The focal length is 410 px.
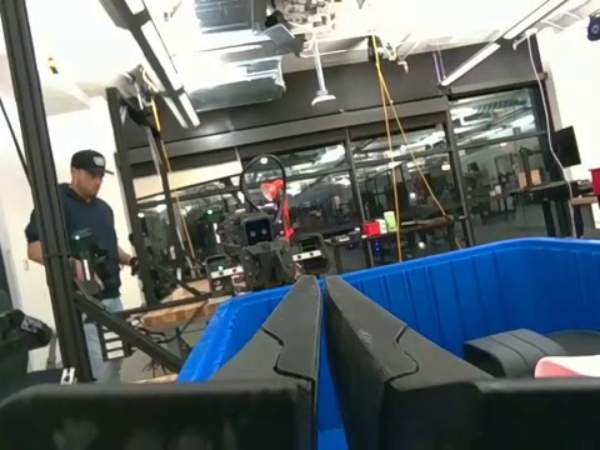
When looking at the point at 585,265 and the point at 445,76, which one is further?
the point at 445,76

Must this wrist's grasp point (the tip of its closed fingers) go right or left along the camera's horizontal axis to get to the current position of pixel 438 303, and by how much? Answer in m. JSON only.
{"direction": "right", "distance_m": 0.182}

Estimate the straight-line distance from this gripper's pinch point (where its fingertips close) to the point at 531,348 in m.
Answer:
0.38

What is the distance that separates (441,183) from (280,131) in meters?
2.22

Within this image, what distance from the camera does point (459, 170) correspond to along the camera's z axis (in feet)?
17.58

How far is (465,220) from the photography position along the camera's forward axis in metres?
5.38

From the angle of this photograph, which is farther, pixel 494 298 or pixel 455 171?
pixel 455 171

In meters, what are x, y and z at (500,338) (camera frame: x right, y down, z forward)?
(0.212, 0.120, 0.436)

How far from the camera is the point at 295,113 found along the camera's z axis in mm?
5195

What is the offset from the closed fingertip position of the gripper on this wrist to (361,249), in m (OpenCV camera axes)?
(0.784, 0.294, 5.174)

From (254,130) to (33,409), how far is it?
526.9cm

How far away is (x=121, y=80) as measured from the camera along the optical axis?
428.0cm

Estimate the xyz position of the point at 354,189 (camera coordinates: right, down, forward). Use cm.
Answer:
(69.2, -45.7, 525.2)

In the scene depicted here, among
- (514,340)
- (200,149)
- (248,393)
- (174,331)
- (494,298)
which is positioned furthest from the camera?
(200,149)

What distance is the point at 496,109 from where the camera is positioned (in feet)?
17.80

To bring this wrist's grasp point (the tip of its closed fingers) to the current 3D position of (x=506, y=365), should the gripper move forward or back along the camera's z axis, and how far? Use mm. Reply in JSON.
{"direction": "forward", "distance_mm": 279}

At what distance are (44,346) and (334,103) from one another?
4906mm

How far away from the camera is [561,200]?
4.41 metres

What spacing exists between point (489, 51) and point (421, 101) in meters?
1.05

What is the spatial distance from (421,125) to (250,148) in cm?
225.9

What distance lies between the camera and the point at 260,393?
0.115ft

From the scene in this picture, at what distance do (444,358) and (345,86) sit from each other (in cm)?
554.1

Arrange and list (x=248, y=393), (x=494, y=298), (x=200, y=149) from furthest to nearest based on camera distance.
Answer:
1. (x=200, y=149)
2. (x=494, y=298)
3. (x=248, y=393)

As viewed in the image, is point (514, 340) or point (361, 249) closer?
point (514, 340)

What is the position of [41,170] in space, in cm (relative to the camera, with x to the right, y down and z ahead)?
(-45.3, -9.5, 70.0)

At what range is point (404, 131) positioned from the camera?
17.551 feet

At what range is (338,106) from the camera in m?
5.25
